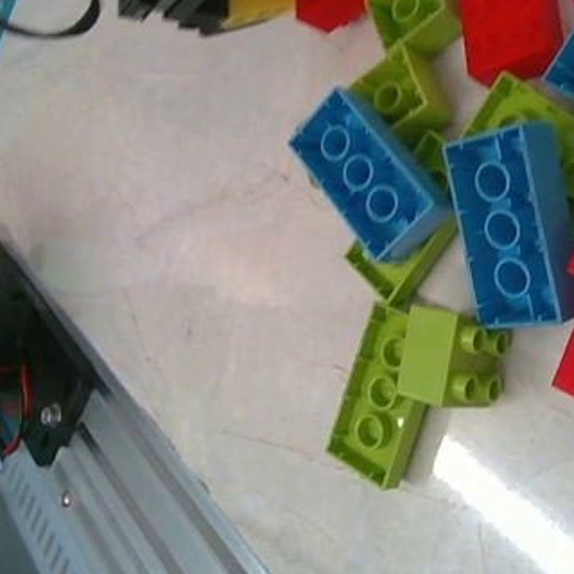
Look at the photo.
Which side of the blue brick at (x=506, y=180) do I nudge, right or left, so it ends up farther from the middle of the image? left
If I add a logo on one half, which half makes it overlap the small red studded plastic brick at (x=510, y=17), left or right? right
